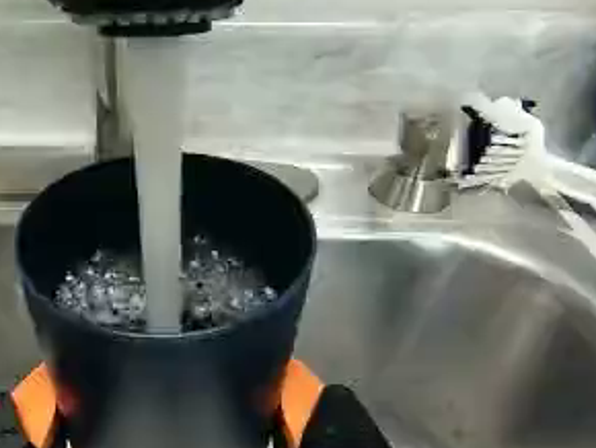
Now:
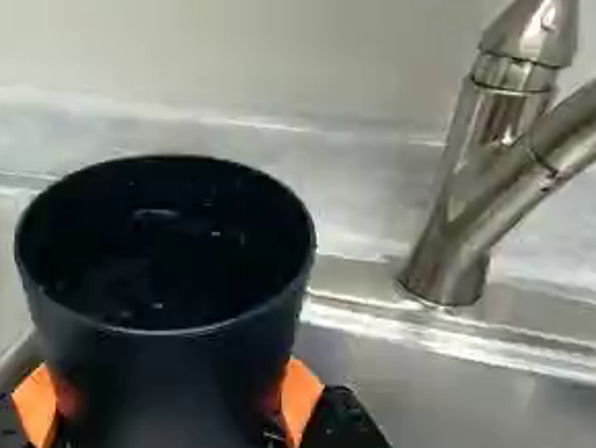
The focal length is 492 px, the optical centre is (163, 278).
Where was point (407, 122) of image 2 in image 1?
hidden
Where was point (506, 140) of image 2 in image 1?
out of view
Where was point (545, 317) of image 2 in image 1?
hidden
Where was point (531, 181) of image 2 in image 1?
hidden
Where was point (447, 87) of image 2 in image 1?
out of view
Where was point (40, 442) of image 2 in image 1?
on the gripper
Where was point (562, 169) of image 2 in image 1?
out of view
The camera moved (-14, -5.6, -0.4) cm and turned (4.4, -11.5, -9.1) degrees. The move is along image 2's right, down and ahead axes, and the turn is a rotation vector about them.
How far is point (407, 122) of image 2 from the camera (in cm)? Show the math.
Match in image 1: hidden, so can't triangulate
Depth by eye ≈ 40.2 cm
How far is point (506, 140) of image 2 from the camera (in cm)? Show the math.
Match in image 1: out of view, so can't triangulate
Depth by eye ≈ 27.2 cm
